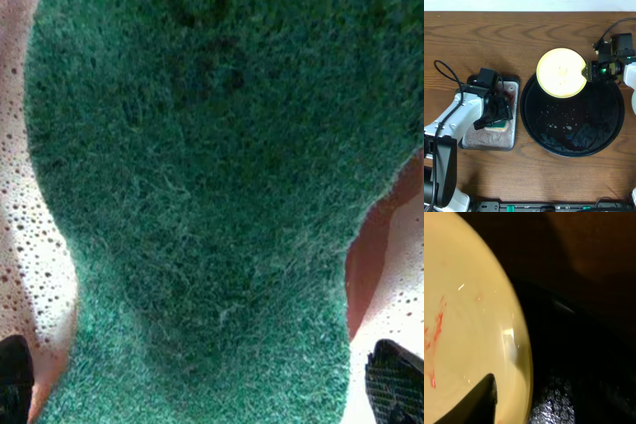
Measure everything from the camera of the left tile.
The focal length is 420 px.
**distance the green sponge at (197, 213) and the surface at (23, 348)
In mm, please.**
51 millimetres

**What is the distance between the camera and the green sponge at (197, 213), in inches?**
3 inches

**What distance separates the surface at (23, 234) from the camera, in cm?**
9 centimetres

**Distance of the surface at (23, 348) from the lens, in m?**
0.09 metres

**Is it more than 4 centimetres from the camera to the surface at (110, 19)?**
yep

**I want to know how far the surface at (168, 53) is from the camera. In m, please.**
0.07 metres

